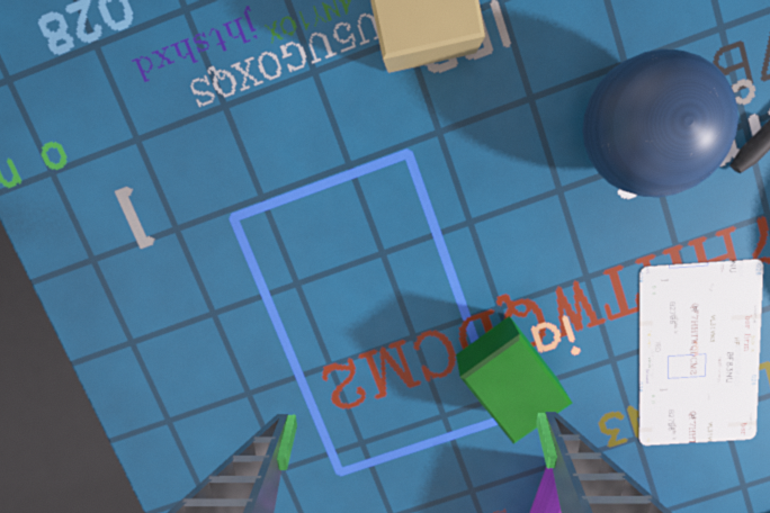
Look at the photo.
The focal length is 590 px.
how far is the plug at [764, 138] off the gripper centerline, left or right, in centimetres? right by 14.5cm
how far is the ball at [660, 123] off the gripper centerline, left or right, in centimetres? right by 8.3cm
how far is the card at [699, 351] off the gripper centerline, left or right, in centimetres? right by 13.0cm
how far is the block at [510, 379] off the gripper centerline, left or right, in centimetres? right by 3.9cm
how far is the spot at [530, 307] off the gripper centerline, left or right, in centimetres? right by 5.2cm
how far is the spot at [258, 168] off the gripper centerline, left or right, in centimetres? left by 6.9cm
